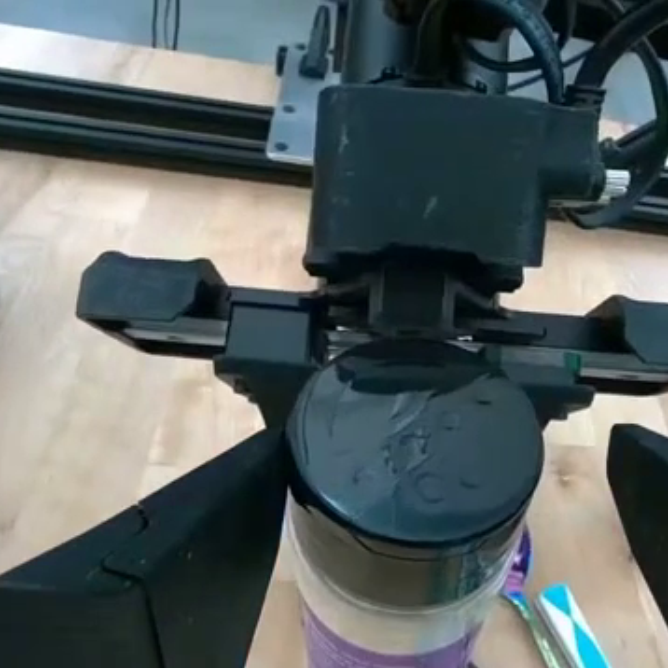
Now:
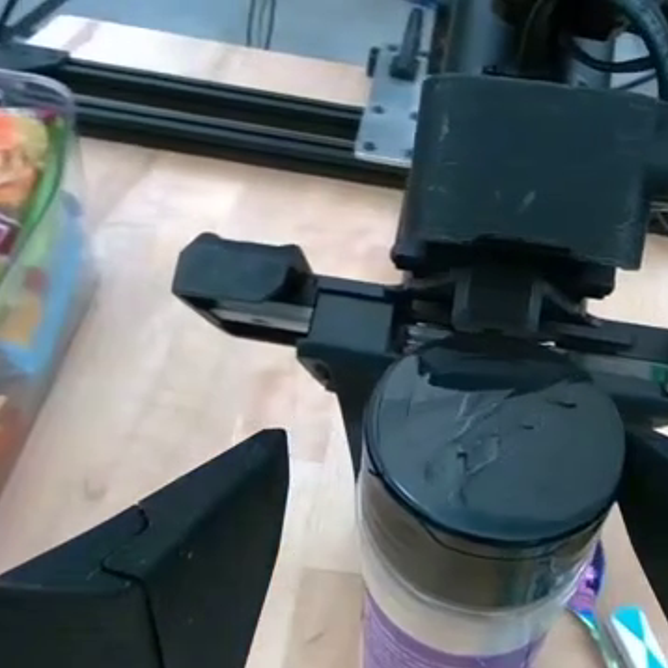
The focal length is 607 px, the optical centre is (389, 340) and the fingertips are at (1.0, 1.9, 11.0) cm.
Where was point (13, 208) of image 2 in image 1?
out of view
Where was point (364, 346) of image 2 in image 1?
[284, 356]
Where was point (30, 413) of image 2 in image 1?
out of view
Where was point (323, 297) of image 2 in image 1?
[238, 310]
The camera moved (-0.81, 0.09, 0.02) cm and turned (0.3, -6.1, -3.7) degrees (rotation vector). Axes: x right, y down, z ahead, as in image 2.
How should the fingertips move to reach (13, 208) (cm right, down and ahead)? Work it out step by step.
In image 1: out of view, so can't triangulate
Depth by eye ≈ 27.5 cm
Right of the camera ≈ -17.2 cm
Down from the camera ≈ -6.1 cm
Offset = (right, down, depth) - fingertips = (-17.2, -6.1, 27.5) - (1.0, 1.9, 11.0) = (-18.2, -8.0, 16.5) cm
Would the fingertips close on that exact spot? no
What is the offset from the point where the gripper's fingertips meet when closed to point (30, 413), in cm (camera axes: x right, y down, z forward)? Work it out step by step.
In image 1: out of view, so can't triangulate
Depth by eye ≈ 28.3 cm
Right of the camera ≈ -16.9 cm
Down from the camera ≈ 3.5 cm
Offset = (right, down, depth) - fingertips = (-16.9, 3.5, 28.3) - (1.0, 1.9, 11.0) = (-17.9, 1.6, 17.3) cm
Would the fingertips close on that exact spot? no
